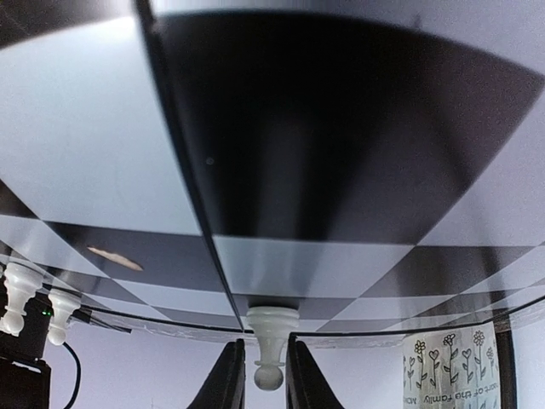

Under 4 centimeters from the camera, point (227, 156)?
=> yes
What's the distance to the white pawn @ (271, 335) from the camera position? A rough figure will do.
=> 8 centimeters
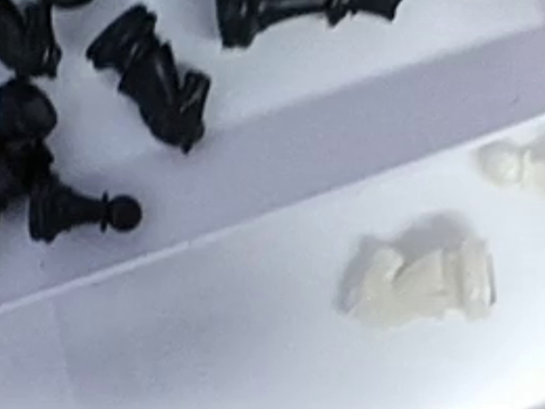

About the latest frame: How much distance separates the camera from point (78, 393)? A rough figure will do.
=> 16 centimeters
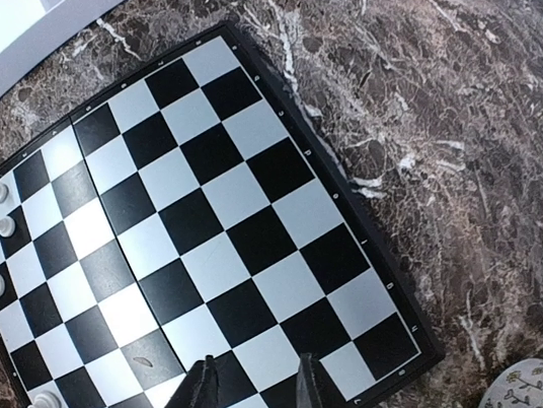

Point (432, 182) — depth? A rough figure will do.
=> 22 centimeters
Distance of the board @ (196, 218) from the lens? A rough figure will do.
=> 21 centimeters
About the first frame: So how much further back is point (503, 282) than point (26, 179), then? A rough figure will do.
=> 3 centimeters
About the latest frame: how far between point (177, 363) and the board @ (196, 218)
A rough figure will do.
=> 9 centimeters
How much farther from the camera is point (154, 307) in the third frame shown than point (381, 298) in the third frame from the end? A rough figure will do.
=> 13 centimeters
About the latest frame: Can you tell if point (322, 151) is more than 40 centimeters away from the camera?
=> no
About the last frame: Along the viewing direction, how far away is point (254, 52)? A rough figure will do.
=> 23 centimeters
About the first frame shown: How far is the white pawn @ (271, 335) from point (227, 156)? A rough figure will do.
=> 7 centimeters
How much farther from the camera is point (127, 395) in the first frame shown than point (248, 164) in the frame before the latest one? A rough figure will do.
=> 21 centimeters
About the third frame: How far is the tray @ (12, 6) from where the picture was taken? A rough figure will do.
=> 27 centimeters
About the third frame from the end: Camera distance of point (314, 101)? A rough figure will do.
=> 2 centimeters
